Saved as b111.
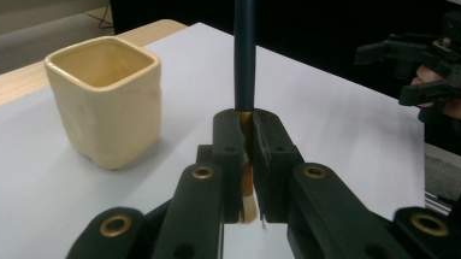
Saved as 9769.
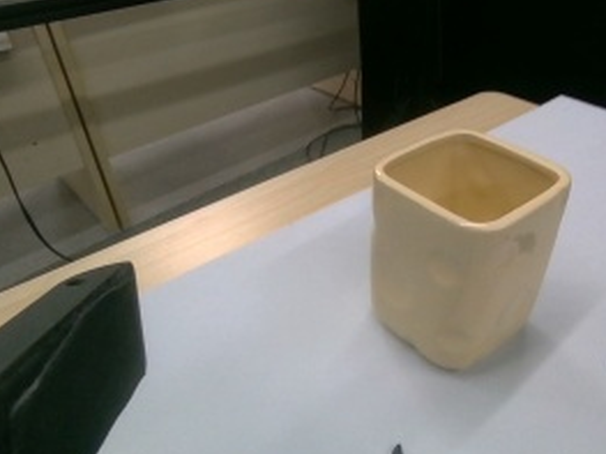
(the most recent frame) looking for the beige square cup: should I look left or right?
Right.
